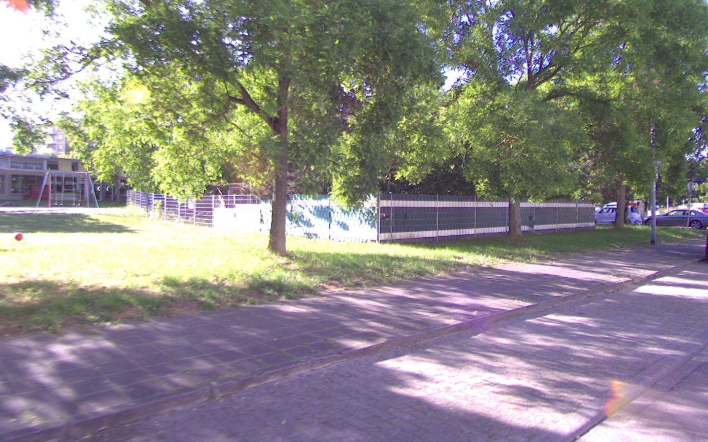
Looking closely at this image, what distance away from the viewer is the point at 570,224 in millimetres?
26156

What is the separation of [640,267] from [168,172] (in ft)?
37.4

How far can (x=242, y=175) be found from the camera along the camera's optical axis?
13588 mm

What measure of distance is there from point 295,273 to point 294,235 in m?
10.3

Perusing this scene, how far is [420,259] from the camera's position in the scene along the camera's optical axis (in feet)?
35.5

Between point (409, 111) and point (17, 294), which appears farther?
point (409, 111)

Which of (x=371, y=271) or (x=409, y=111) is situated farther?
(x=409, y=111)

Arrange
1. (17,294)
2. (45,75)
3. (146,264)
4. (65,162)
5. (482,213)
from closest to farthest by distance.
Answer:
1. (17,294)
2. (146,264)
3. (45,75)
4. (482,213)
5. (65,162)

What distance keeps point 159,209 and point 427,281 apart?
27.4 meters

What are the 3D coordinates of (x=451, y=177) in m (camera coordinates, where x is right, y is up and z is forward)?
(3.65, 1.60, 19.18)

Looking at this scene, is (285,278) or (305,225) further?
(305,225)

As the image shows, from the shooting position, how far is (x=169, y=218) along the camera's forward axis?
3080 centimetres

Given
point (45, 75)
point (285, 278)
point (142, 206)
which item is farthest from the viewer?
point (142, 206)

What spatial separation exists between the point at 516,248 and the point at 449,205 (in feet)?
14.4

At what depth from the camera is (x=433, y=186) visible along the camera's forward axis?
18.2 meters

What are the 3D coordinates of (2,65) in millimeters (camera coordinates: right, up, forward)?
(-6599, 2805, 8921)

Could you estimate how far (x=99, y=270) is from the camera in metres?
8.35

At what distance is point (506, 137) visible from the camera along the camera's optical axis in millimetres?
13005

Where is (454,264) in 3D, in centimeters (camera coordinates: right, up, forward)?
(206, -86, 1060)

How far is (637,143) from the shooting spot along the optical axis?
17483mm

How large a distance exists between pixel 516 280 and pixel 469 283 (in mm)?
1115

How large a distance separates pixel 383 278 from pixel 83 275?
490cm

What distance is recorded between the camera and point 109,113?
10.9m
